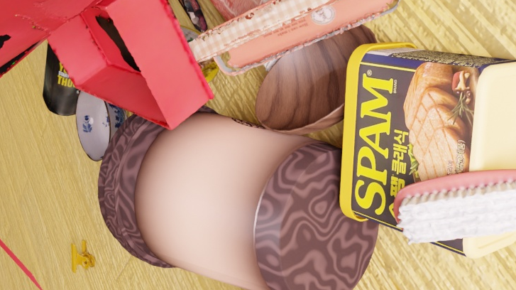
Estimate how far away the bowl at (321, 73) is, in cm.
55.5
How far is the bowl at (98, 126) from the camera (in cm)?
95.3
